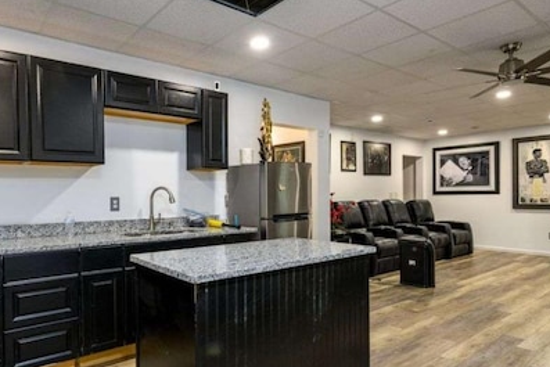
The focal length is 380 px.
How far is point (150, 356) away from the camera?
6.26ft

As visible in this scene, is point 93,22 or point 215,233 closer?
point 93,22

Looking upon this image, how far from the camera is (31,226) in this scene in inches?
114

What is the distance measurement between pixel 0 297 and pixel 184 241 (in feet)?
4.42

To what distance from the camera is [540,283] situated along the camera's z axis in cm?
554

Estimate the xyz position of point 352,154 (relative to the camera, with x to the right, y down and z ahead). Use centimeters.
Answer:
(151, -57, 791)

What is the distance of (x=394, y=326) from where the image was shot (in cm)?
369

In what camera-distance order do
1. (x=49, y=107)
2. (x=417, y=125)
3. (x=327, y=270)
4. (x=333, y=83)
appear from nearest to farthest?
(x=327, y=270) < (x=49, y=107) < (x=333, y=83) < (x=417, y=125)

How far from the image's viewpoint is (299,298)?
2007mm

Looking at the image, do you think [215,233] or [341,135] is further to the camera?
[341,135]

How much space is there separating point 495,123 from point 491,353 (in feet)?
18.8

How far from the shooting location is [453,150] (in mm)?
9243

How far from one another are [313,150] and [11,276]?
4.00m

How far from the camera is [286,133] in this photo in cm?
689

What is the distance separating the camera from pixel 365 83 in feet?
15.6

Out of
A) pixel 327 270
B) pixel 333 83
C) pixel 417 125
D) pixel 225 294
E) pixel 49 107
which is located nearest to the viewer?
pixel 225 294

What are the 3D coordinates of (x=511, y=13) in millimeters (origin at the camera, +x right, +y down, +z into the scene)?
(1706, -1236, 3055)

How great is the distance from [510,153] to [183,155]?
7215 mm

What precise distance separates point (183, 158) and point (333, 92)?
224 cm

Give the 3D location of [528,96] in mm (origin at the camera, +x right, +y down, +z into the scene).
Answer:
(3384, -1165, 5632)

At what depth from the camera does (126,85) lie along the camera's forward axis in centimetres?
323

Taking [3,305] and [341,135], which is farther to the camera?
[341,135]

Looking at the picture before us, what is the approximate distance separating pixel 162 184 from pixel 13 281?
1720 mm
